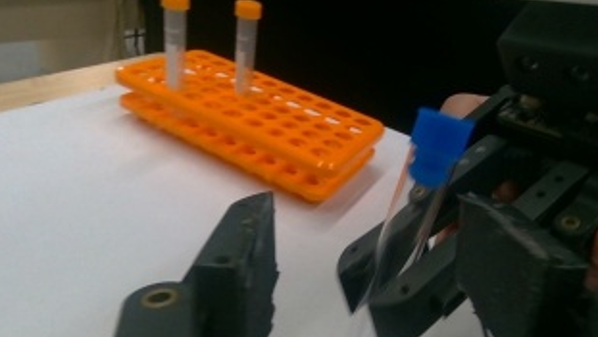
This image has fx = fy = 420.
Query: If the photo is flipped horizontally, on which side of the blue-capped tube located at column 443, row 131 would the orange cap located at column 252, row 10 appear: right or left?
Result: right
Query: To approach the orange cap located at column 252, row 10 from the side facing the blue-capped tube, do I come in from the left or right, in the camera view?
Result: right
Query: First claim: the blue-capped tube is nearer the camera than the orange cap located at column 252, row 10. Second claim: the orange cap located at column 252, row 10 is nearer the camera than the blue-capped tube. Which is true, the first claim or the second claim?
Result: the first claim
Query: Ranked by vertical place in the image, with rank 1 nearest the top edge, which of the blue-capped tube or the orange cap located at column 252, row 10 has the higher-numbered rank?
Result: the blue-capped tube
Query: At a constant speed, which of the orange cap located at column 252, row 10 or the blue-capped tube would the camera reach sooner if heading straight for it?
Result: the blue-capped tube
